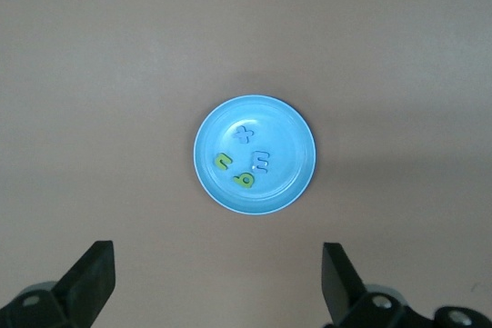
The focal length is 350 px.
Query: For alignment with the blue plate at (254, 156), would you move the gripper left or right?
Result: Right.
